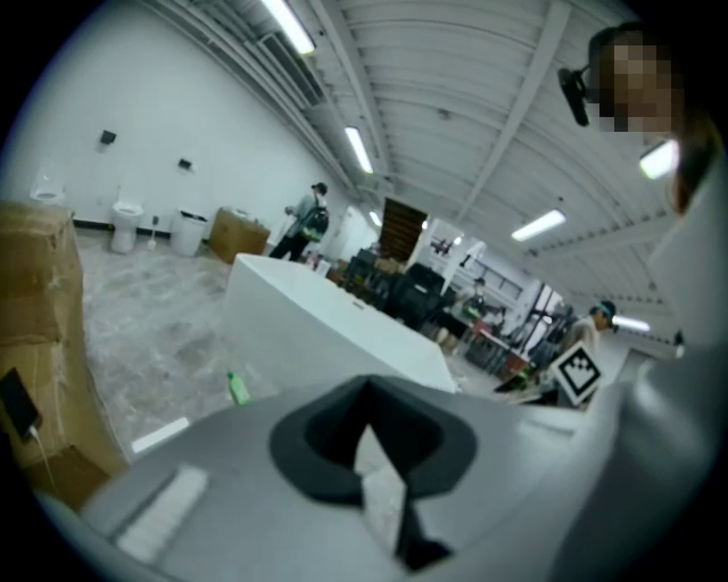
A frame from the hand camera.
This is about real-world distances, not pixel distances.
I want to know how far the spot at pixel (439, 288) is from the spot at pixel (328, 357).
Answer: around 97.2 centimeters
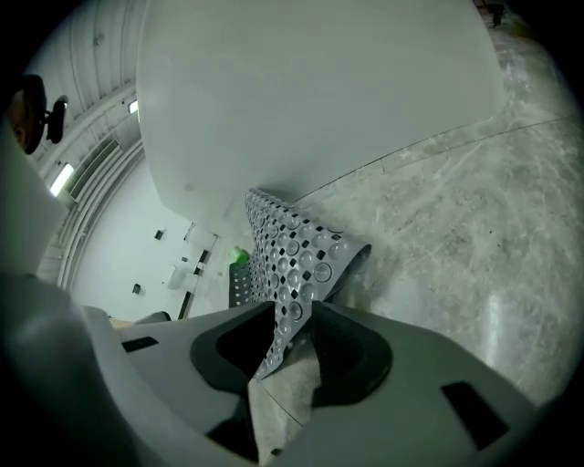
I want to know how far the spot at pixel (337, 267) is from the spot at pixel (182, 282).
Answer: around 253.8 centimeters
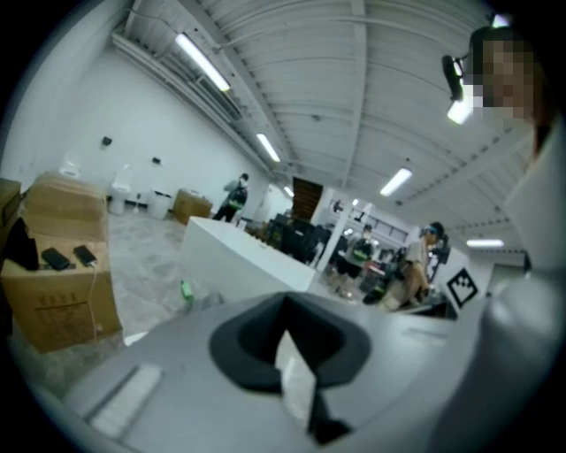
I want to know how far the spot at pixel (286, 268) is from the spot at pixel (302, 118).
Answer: around 269.3 centimeters
